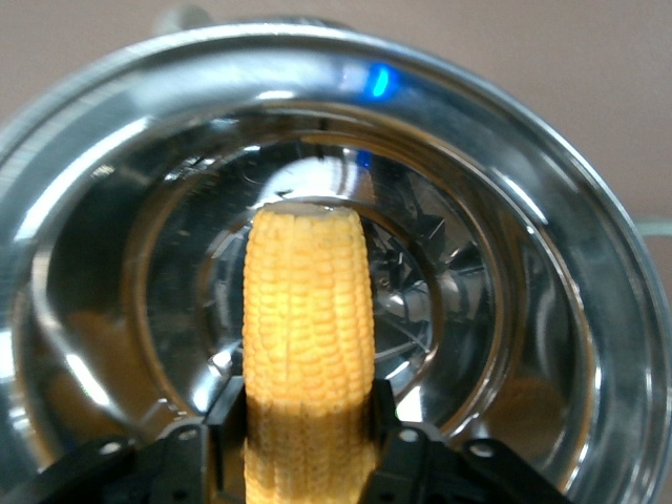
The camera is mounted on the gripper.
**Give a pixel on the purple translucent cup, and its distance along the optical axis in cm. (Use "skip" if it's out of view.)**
skip

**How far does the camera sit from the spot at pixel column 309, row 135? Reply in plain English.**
Estimated at 17.1 centimeters.

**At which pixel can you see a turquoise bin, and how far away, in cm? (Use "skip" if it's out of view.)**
skip

